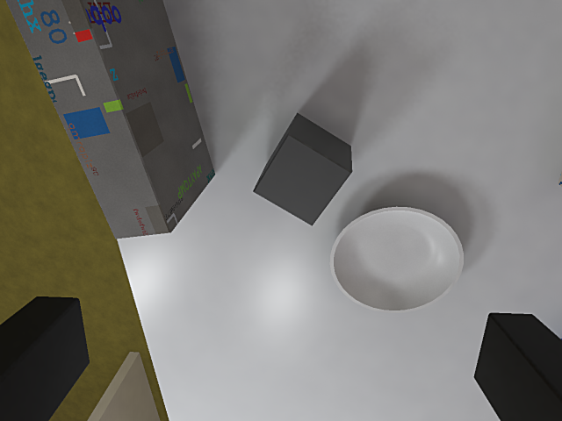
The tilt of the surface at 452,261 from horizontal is 52°.
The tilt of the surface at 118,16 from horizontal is 90°.
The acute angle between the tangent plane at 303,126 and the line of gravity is 0°.
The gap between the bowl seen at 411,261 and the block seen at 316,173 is 1.2 inches.
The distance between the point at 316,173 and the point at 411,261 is 5.3 inches.
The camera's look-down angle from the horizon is 61°.
